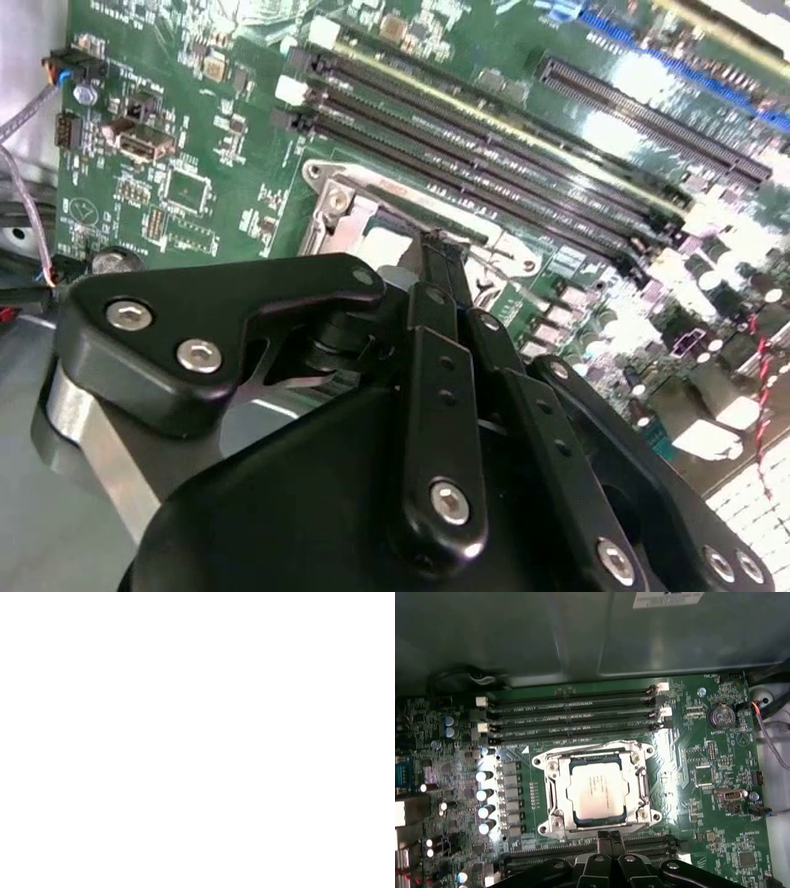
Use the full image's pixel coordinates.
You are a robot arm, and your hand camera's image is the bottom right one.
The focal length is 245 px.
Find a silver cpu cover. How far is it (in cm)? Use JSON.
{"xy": [557, 787], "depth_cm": 19.6}
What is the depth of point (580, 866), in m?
0.106
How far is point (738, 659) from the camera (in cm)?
19.4
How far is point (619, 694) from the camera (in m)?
0.207
